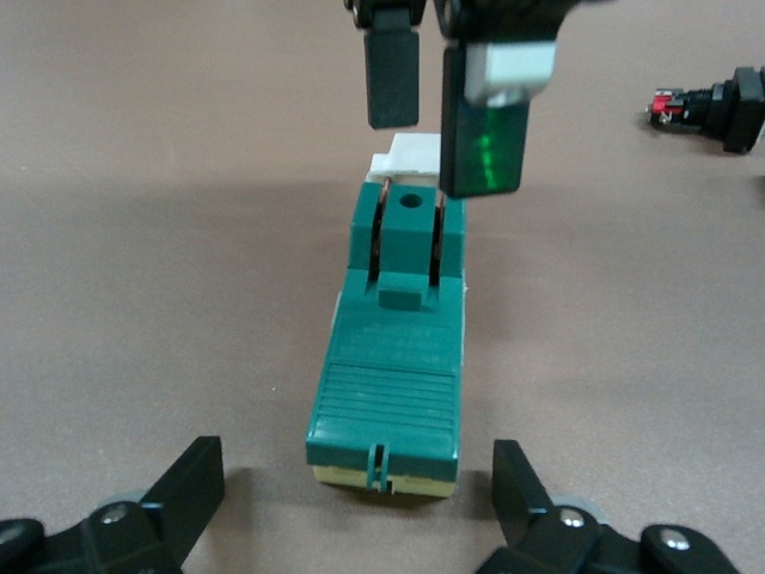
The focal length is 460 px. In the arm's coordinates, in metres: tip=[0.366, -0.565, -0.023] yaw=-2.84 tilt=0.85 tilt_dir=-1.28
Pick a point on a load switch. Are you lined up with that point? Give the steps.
Load switch: pixel (390, 346)
Where the gripper would land, going straight down: (357, 467)
Gap right in the picture ≈ 0.012 m
Gap up in the picture ≈ 0.022 m
Picture right, in the arm's axes = (cos(yaw), sin(yaw)) = (cos(-2.84), sin(-2.84)) = (-0.955, -0.297)
Picture up, in the arm's axes = (-sin(yaw), cos(yaw)) = (0.297, -0.955)
Move = gap right × picture right + gap up × picture up = 0.012 × (-0.955, -0.297) + 0.022 × (0.297, -0.955) = (-0.005, -0.025) m
New position = tip + move = (0.366, -0.565) + (-0.005, -0.025) = (0.361, -0.590) m
Distance to move = √((-0.005)² + (-0.025)²) = 0.025 m
Lined up (within 0.02 m)? 0.025 ≥ 0.02, so no
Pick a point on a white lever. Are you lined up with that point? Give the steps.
White lever: pixel (411, 157)
Where the gripper would land, going straight down: (357, 467)
Gap right in the picture ≈ 0.023 m
Gap up in the picture ≈ 0.104 m
Picture right, in the arm's axes = (cos(yaw), sin(yaw)) = (cos(-2.84), sin(-2.84)) = (-0.955, -0.297)
Picture up, in the arm's axes = (-sin(yaw), cos(yaw)) = (0.297, -0.955)
Move = gap right × picture right + gap up × picture up = 0.023 × (-0.955, -0.297) + 0.104 × (0.297, -0.955) = (0.009, -0.106) m
New position = tip + move = (0.366, -0.565) + (0.009, -0.106) = (0.375, -0.671) m
Distance to move = √(0.009² + (-0.106)²) = 0.106 m
Lined up (within 0.02 m)? 0.106 ≥ 0.02, so no
